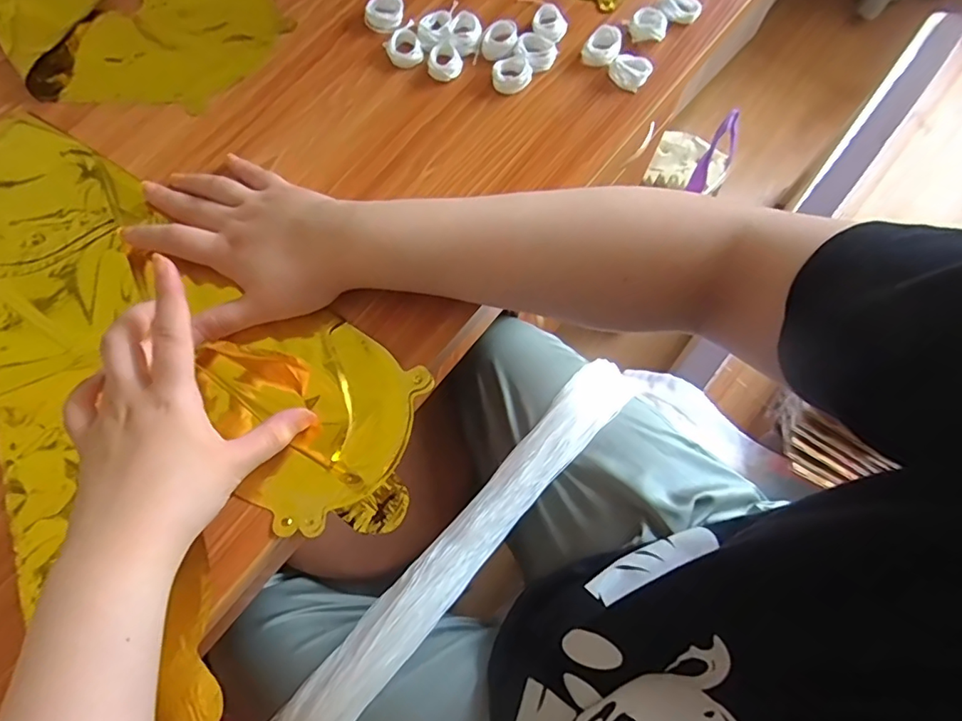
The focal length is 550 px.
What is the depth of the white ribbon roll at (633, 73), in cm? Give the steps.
Opposite edges: (645, 57), (616, 86)
Actual span ≈ 3.2 cm
Apparent span = sqrt((645 - 616)^2 + (86 - 57)^2) = 41 px
Depth = focal length * actual span / apparent span = 550 * 3.2 / 41 = 42.9 cm
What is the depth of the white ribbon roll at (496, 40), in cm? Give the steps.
Opposite edges: (499, 19), (498, 60)
Actual span ≈ 3.3 cm
Apparent span = sqrt((499 - 498)^2 + (60 - 19)^2) = 41 px
Depth = focal length * actual span / apparent span = 550 * 3.3 / 41 = 44.3 cm
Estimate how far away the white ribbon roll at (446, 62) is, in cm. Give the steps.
Opposite edges: (445, 41), (445, 82)
Actual span ≈ 3.3 cm
Apparent span = 82 - 41 = 41 px
Depth = focal length * actual span / apparent span = 550 * 3.3 / 41 = 44.3 cm
